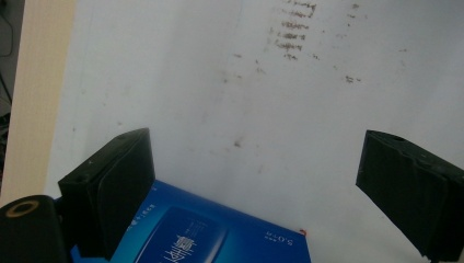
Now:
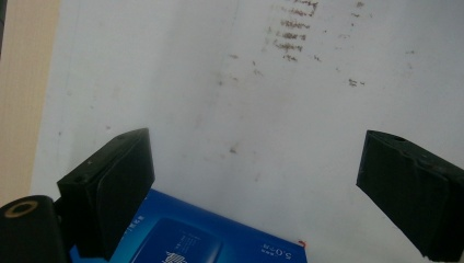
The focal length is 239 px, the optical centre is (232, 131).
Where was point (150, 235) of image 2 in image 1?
[161, 221]
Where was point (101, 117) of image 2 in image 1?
[112, 114]
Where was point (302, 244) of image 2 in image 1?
[303, 233]
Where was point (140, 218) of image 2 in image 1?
[151, 206]
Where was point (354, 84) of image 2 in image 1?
[350, 81]
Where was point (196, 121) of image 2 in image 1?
[202, 116]
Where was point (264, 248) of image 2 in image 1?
[267, 235]
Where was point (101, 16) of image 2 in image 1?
[113, 19]
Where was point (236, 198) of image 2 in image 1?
[241, 190]
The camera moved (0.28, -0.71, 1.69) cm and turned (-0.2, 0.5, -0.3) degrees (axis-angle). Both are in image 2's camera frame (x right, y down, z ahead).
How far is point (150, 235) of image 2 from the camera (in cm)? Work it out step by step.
Same point in image 1: (161, 221)
Lens distortion: small
With the camera's turn undone = (161, 221) rotated by (0.2, -0.5, 0.3) degrees = (158, 220)
Disparity in y = 220 - 235 = -15 px
Pixels from centre = 220 - 131 = 89 px
Depth = (focal length * move down - pixels from centre * move ahead) / disparity = (239 * (-0.71) - 89 * 1.69) / (-15) = (-169.69 - 150.41) / (-15) = -320.1 / (-15) = 21.3 cm
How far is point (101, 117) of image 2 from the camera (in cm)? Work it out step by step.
Same point in image 1: (112, 114)
Lens distortion: small
With the camera's turn undone = (112, 114) rotated by (0.2, -0.5, 0.3) degrees = (109, 112)
Disparity in x = 109 - 101 = 8 px, too small to triangulate
Depth ~ 28.8 cm
